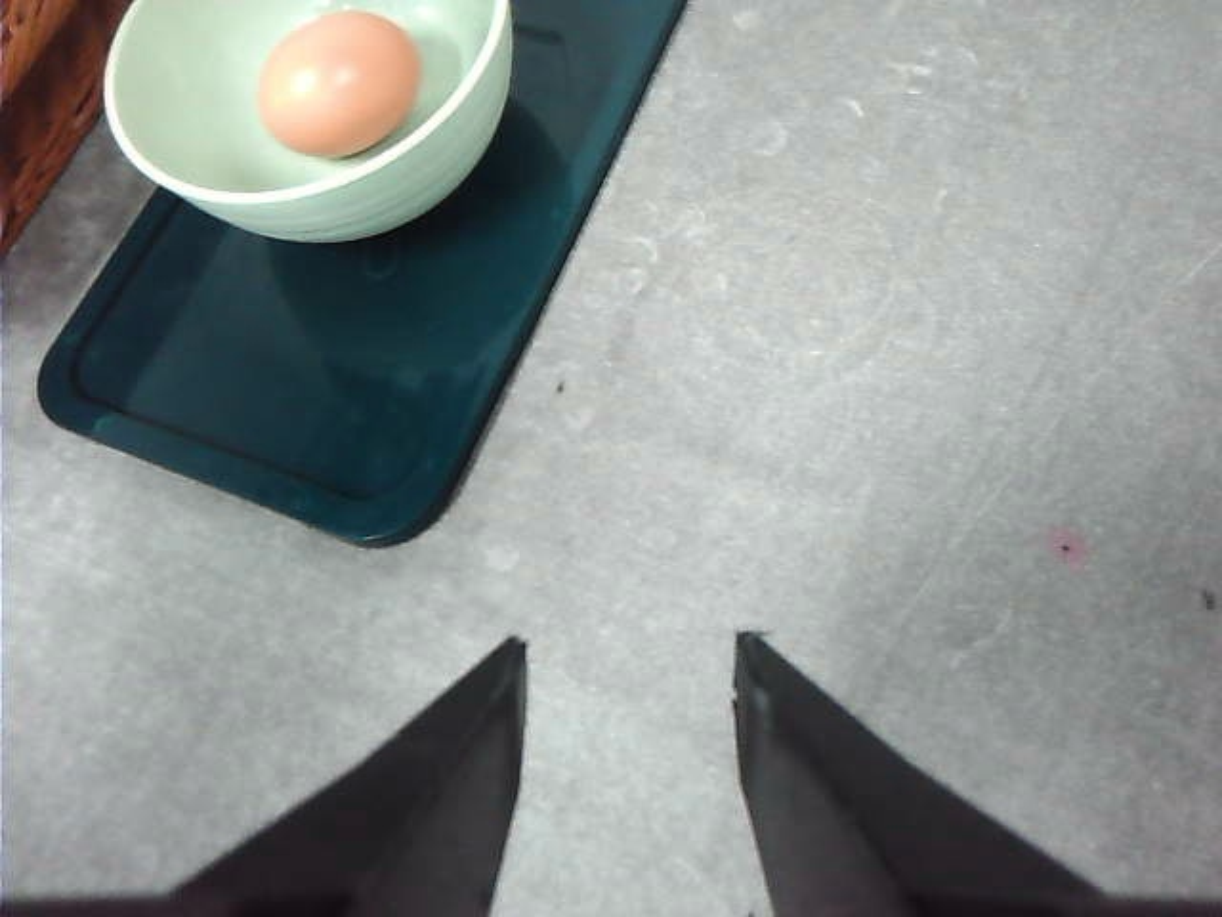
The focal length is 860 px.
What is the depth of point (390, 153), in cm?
25.0
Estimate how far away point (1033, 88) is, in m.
0.298
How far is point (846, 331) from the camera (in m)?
0.277
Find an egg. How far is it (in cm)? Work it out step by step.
Pixel: (340, 83)
Endpoints: (260, 85), (417, 85)
Span in the image = 417 - 260 = 157 px
Real span ≈ 5.4 cm
Distance = focal length × real span / span in the image = 860 × 5.4 / 157 = 29.6 cm
